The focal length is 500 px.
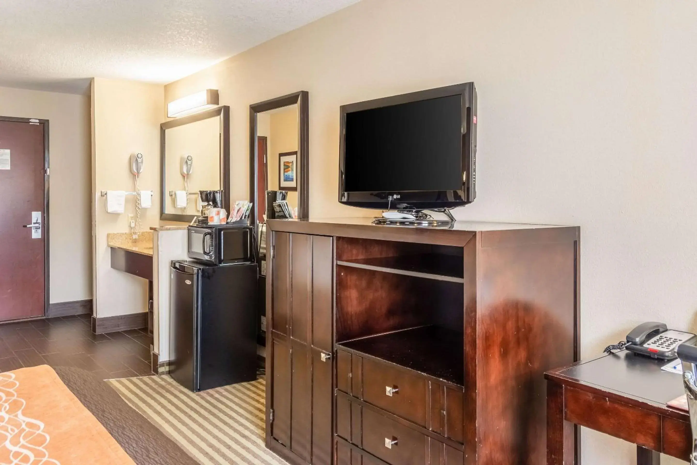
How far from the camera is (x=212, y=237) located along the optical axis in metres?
3.43

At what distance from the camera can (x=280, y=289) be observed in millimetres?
2541

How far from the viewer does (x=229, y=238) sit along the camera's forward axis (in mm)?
3490

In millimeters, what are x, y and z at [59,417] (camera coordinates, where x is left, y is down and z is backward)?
(754, 482, -1317)

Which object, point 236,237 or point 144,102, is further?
point 144,102

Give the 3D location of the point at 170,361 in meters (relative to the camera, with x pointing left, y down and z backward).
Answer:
(1.32, 0.96, -3.74)

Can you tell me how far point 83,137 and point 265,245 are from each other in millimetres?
3633

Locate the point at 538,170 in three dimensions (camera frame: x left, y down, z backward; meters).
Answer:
(-0.78, -0.25, -2.08)

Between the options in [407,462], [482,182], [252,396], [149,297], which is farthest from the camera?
[149,297]

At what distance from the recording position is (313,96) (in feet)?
10.6

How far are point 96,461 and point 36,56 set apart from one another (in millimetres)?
3983

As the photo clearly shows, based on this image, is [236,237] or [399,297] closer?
[399,297]

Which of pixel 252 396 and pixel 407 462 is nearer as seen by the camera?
pixel 407 462

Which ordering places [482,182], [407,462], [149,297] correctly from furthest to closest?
1. [149,297]
2. [482,182]
3. [407,462]

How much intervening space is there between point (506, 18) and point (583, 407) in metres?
1.60

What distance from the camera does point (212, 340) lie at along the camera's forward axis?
340 centimetres

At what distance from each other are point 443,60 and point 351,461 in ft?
6.13

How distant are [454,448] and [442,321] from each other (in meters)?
0.82

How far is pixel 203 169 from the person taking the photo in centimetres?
444

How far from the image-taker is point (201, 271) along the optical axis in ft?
10.9

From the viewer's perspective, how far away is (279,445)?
2.56 metres

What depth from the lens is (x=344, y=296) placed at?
2.23 m

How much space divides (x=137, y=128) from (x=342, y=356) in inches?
153
